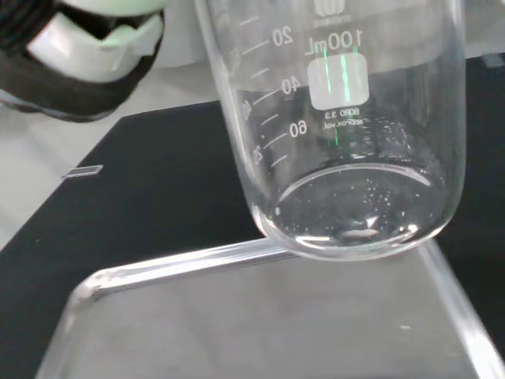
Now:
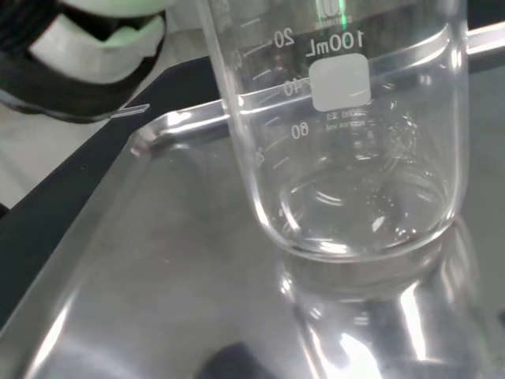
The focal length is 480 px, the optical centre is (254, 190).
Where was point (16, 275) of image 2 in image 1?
out of view
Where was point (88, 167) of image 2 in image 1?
[44, 244]
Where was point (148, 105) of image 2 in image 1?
[102, 166]
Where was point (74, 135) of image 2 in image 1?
[34, 161]
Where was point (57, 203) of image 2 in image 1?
[14, 285]
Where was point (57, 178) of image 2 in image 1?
[15, 254]
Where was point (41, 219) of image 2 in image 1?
[0, 302]
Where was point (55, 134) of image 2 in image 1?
[15, 160]
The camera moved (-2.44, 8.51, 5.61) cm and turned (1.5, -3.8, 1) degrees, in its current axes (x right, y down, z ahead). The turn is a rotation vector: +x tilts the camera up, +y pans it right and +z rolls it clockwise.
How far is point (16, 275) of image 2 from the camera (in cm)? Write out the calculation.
Same point in image 1: out of view, so can't triangulate
Estimated depth ≈ 29.3 cm
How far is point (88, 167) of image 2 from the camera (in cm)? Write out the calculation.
Same point in image 1: (44, 244)
Lens distortion: small
Without the rotation = (44, 244) rotated by (-1.5, 3.8, -1) degrees = (81, 258)
Parallax in y = 258 - 167 = 91 px
Pixels from centre = 258 - 190 = 68 px
Depth = (focal length * move down - pixels from centre * move ahead) / parallax = (480 * 8.51 - 68 * 5.61) / 91 = (4084.8 - 381.48) / 91 = 3703.32 / 91 = 40.7 cm
